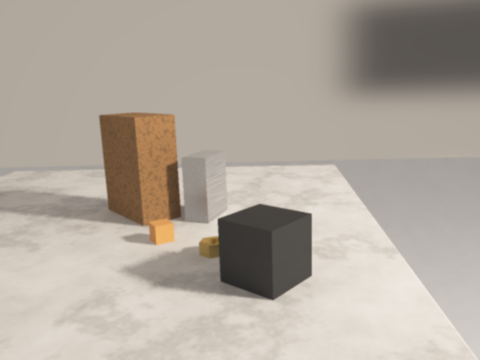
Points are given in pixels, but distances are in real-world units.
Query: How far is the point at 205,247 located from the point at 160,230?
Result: roughly 69 mm
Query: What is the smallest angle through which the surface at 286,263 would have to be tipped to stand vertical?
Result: roughly 0 deg
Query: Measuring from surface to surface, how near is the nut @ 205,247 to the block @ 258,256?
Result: roughly 38 mm
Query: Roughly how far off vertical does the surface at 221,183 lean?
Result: roughly 0 deg
